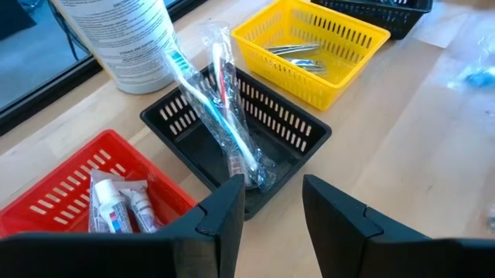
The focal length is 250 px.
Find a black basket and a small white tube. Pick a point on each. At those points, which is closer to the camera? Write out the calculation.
Black basket: pixel (289, 133), depth: about 26.2 cm
Small white tube: pixel (114, 215), depth: about 20.8 cm
Compare the depths: 20.8 < 26.2
Closer to the camera: small white tube
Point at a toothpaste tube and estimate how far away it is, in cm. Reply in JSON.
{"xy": [98, 226], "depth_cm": 21.8}
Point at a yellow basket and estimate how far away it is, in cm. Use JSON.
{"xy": [295, 22], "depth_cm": 35.4}
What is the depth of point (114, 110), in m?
0.33
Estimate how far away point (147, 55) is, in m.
0.30
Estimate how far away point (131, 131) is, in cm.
30.9
